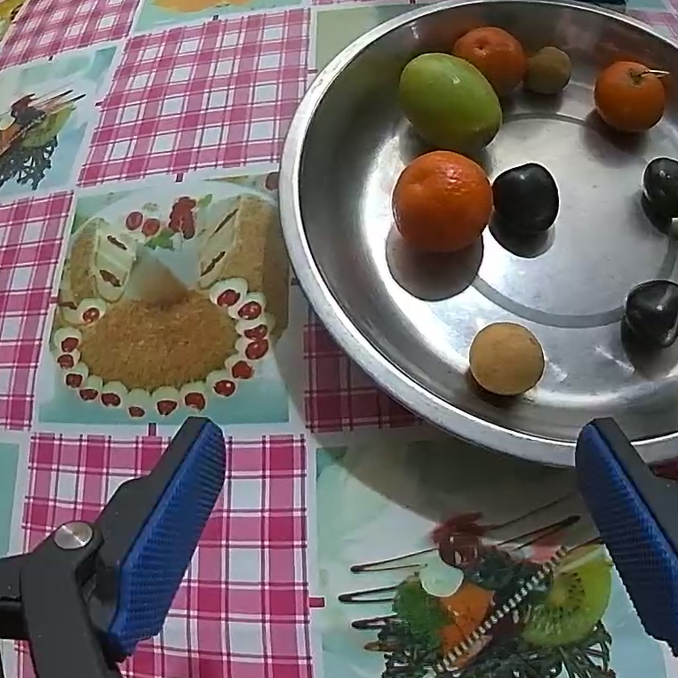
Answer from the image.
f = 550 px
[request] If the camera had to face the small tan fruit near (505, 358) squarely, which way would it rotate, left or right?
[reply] Right
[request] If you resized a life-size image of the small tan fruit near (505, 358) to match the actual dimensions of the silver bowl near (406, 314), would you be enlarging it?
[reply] Yes
